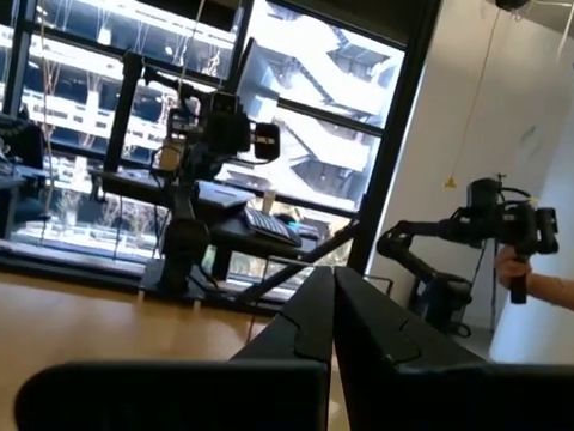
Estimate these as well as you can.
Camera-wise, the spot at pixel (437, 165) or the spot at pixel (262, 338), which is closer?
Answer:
the spot at pixel (262, 338)
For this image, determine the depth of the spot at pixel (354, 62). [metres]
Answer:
approximately 2.77 m
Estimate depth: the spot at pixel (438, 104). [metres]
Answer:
approximately 2.48 m
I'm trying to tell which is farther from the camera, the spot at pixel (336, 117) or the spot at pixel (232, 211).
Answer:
the spot at pixel (336, 117)
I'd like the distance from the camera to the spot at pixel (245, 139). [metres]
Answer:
approximately 0.62 m
